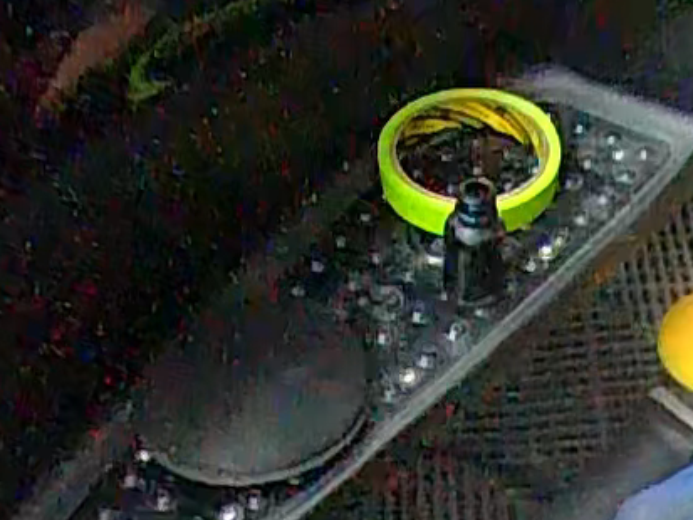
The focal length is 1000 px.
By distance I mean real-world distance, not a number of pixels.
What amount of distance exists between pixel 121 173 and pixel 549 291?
0.205 metres

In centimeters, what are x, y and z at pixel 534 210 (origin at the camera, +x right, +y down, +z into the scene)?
(9.6, -2.5, 50.0)

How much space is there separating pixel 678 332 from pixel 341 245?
12.03 inches

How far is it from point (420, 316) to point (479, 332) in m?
0.029

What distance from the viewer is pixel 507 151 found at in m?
0.544

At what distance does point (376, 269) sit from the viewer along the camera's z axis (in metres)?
0.497

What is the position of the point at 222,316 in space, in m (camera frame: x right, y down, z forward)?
(-0.055, 0.026, 0.463)

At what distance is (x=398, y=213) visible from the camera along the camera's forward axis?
1.698 ft

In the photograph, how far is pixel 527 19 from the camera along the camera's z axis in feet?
1.720

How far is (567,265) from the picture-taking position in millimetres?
486

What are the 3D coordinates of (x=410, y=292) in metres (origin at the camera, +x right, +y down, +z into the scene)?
(0.032, 0.016, 0.486)

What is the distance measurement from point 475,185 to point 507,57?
0.241 ft

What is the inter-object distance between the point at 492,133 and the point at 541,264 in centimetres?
9.2

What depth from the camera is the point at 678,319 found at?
693mm

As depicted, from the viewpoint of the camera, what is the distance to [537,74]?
21.77 inches

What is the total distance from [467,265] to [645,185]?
11.4cm

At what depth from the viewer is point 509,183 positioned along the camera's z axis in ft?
1.791

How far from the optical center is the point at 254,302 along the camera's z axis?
1.520 ft
